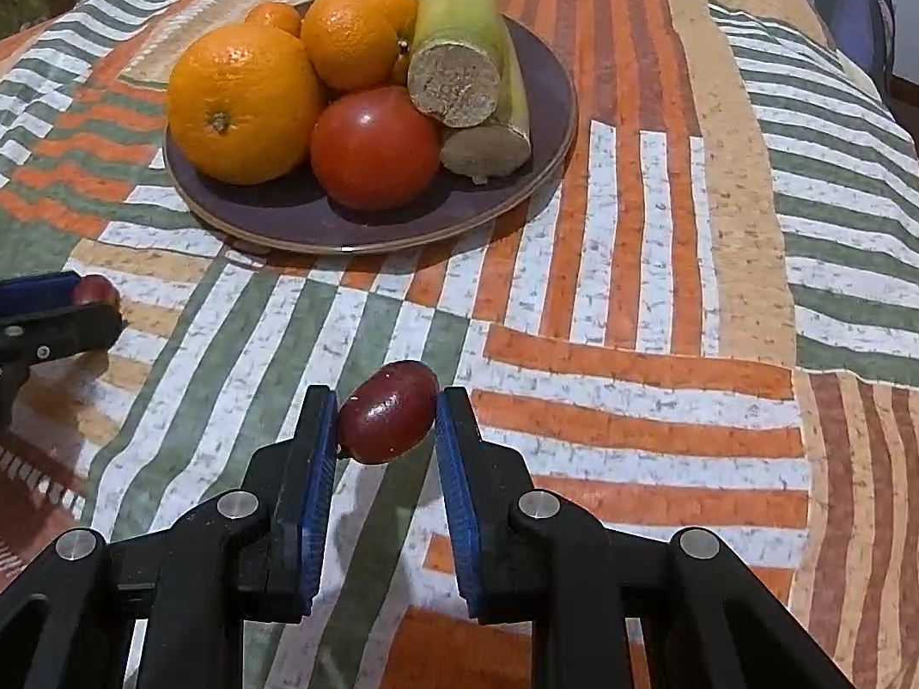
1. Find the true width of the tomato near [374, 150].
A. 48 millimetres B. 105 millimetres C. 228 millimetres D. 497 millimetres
A
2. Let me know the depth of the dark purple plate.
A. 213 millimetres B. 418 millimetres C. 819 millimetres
A
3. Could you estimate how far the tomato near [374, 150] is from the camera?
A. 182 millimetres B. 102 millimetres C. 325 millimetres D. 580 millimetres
A
